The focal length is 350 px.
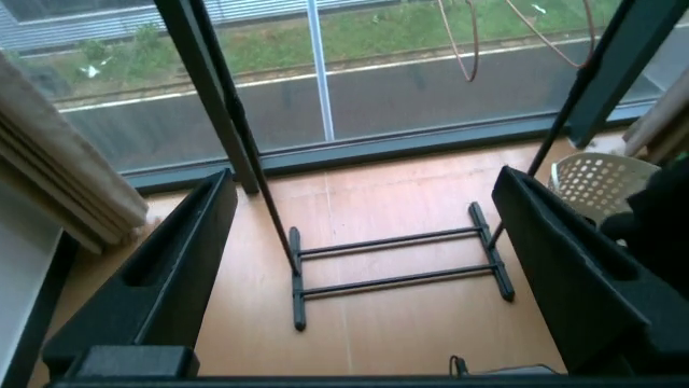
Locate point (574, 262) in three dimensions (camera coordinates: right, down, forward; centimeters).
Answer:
(10.0, 2.9, 14.9)

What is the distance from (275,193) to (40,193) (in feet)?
2.672

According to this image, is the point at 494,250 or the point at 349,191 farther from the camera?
the point at 349,191

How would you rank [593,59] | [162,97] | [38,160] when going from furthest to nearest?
[162,97], [38,160], [593,59]

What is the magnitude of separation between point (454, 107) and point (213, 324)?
1.301 meters

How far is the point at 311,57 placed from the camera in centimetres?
126.6

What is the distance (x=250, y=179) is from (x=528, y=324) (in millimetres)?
1175

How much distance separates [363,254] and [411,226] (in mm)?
230

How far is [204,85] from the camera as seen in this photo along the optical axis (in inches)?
43.46

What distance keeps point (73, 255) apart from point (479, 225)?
1.626m

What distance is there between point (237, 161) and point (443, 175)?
0.877 metres

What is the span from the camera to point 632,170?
116.7 cm

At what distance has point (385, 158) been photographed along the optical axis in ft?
5.311

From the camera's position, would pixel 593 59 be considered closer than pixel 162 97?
Yes

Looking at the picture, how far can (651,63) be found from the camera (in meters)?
1.443

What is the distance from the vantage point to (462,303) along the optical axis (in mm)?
1238

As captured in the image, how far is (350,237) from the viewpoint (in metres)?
1.413

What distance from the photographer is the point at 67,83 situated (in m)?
1.232

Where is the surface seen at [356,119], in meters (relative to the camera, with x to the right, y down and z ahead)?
(0.075, -0.323, 1.521)

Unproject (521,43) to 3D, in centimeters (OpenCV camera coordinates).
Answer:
(69.1, -57.0, 132.4)

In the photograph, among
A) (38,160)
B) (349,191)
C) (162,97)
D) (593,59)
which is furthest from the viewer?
(349,191)

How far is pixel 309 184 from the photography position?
1.579 metres
